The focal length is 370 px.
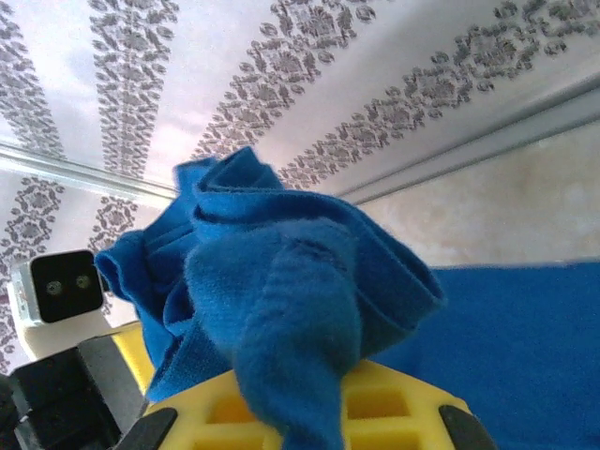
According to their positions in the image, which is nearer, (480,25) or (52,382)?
(52,382)

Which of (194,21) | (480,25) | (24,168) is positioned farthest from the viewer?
(24,168)

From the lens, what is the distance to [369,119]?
1.348 ft

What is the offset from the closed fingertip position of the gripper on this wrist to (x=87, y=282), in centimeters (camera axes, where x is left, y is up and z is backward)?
(13.9, 0.0, -14.5)

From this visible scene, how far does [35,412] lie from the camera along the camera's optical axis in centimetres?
18.4

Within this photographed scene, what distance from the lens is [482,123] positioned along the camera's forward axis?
14.66 inches

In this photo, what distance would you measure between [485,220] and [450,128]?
11.4 cm

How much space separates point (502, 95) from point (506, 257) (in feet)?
0.48

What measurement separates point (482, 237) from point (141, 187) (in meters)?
0.65

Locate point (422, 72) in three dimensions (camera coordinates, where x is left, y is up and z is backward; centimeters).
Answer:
(-10.8, 13.9, -32.5)

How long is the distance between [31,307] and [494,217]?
362 mm

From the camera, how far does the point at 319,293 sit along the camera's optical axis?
2.69 inches

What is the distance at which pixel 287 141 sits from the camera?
0.49 m

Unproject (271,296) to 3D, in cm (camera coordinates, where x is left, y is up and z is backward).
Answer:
(0.5, -1.3, -7.0)

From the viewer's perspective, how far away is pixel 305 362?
0.06m

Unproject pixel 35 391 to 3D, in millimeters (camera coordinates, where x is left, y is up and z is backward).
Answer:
(137, -84, -188)

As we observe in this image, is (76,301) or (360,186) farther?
(360,186)

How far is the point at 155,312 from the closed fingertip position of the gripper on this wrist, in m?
0.09

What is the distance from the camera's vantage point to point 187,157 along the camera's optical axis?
0.61m

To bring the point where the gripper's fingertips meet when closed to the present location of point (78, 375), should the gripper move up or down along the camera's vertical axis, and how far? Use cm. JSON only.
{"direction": "down", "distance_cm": 4.7}

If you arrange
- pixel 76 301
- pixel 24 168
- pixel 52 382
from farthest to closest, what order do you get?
pixel 24 168 > pixel 76 301 > pixel 52 382

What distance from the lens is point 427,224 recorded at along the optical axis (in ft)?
1.36

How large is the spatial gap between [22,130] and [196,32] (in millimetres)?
447

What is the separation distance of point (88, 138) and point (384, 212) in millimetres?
476

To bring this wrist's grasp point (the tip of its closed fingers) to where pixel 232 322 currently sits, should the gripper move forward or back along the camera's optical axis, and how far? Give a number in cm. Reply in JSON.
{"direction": "back", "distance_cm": 2.1}

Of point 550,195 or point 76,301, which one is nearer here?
point 76,301

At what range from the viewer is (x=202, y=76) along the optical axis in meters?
0.39
